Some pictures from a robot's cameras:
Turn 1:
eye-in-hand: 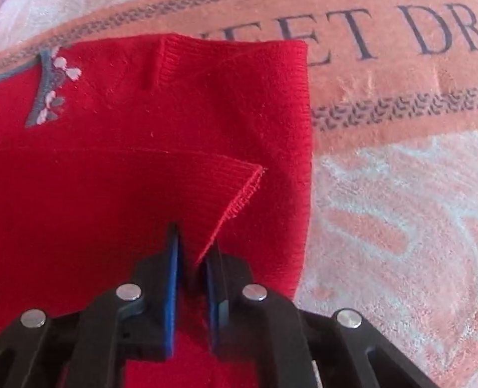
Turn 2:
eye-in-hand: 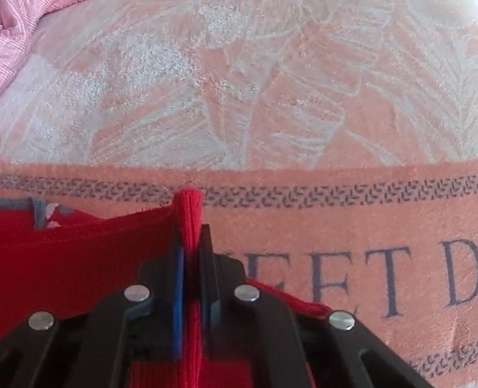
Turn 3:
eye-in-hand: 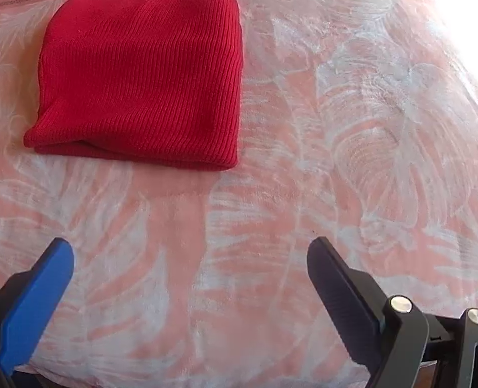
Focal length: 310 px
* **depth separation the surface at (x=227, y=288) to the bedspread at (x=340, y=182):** 40 mm.
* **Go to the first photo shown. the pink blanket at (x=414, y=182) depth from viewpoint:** 143 mm.
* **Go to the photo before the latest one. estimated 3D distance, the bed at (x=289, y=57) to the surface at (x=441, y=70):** 140 mm.
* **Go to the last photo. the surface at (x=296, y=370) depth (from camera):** 210 mm.
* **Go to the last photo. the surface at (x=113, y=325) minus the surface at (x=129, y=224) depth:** -34 mm.
